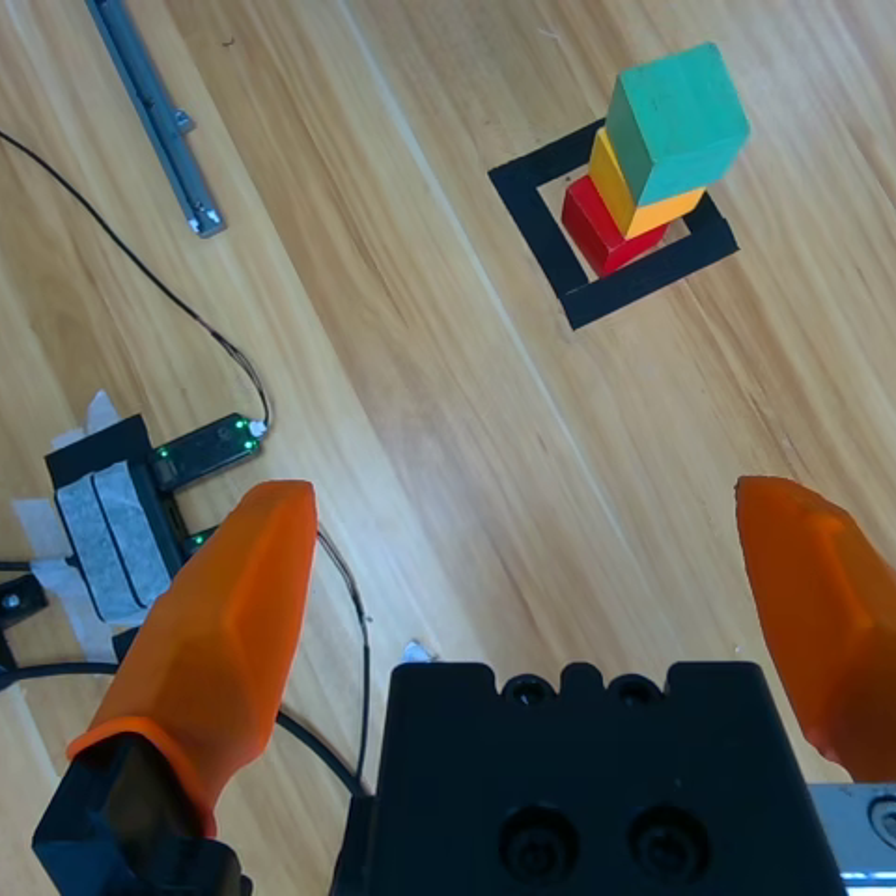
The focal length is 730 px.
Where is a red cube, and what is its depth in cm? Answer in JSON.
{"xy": [607, 251], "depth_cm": 36.3}
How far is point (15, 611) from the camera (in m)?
0.372
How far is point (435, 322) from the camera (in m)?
0.396
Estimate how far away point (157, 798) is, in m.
0.085
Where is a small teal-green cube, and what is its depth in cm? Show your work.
Position in the image: (678, 129)
Opposite edges: (655, 60), (698, 188)
Apparent span = √((698 - 655)² + (188 - 60)²) = 135 px
Actual span ≈ 5.3 cm
Depth = focal length × actual span / apparent span = 730 × 5.3 / 135 = 28.7 cm
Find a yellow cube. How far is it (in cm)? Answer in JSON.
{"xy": [637, 219], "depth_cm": 33.1}
